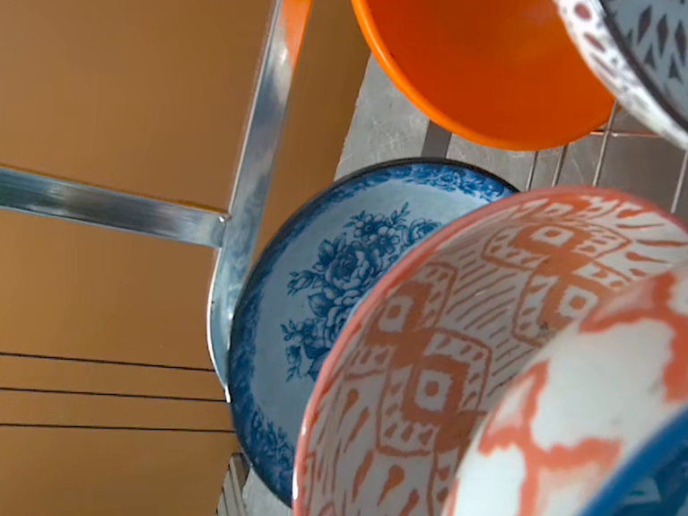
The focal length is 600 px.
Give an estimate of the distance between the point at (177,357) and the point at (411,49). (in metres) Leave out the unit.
0.555

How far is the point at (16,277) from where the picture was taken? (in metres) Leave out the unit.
0.604

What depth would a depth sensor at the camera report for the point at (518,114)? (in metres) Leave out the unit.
0.193

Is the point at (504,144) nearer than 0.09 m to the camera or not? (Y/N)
N

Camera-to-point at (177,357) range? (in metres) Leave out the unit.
0.678

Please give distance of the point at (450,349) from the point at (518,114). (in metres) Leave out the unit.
0.095

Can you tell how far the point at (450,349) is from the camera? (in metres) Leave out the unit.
0.130

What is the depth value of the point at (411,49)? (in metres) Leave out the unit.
0.181

